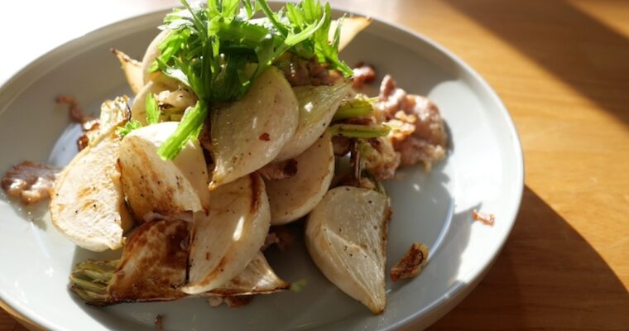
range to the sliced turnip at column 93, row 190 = 31.9 cm
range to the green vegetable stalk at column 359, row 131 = 34.1 cm
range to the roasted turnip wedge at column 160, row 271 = 30.3 cm
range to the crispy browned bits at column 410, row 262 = 31.7 cm
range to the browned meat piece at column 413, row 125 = 37.4 cm
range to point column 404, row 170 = 36.7 cm
